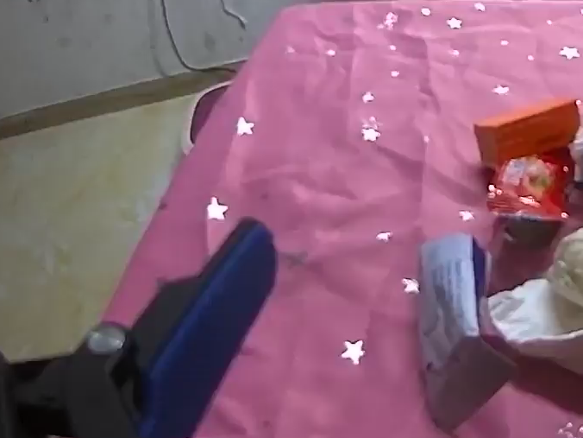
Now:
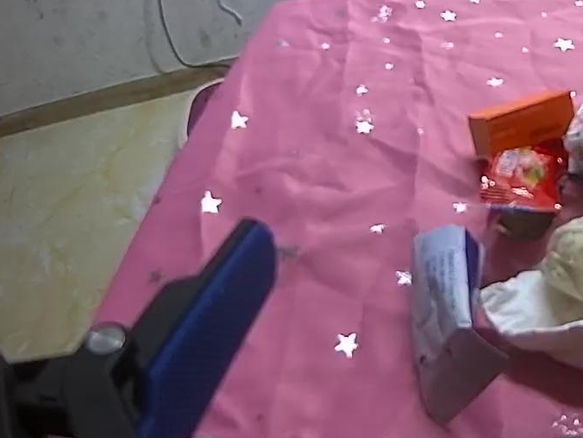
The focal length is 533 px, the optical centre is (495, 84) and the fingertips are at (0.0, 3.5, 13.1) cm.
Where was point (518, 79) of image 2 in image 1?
[525, 87]
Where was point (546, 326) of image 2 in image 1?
[552, 335]
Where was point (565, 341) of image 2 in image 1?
[571, 349]
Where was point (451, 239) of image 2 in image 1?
[459, 248]
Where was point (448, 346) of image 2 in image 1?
[455, 354]
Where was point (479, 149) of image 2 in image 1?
[486, 157]
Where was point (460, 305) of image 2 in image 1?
[467, 313]
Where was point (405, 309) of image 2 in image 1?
[411, 316]
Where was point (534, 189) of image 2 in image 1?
[540, 198]
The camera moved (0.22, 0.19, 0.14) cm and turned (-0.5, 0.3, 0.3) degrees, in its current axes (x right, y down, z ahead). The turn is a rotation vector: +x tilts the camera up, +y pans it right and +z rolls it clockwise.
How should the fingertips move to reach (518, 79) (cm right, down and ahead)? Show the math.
Match in image 1: (525, 87)
Lens distortion: small
With the camera's turn undone = (525, 87) rotated by (0.5, -0.3, -0.3) degrees = (522, 82)
Shift in x = 522 − 518 = 4 px, too small to triangulate
Depth ≈ 35.1 cm
Right of the camera = (x − centre x) × depth ÷ focal length = (518 − 495) × 35.1 ÷ 533 = 1.5 cm
Down from the camera = (y − centre y) × depth ÷ focal length = (79 − 84) × 35.1 ÷ 533 = -0.3 cm
Offset = (right, down, depth) − fingertips = (1.5, -0.3, 35.1) − (0.0, 3.5, 13.1) = (1.5, -3.8, 22.0) cm
Between the fingers? no
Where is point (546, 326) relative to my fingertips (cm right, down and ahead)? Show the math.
Match in image 1: (552, 335)
Lens distortion: too large to triangulate
Depth ≈ 18.2 cm
Right of the camera ≈ 1.9 cm
Down from the camera ≈ 9.0 cm
Offset = (right, down, depth) − fingertips = (1.9, 9.0, 18.2) − (0.0, 3.5, 13.1) = (1.9, 5.5, 5.1) cm
Between the fingers? no
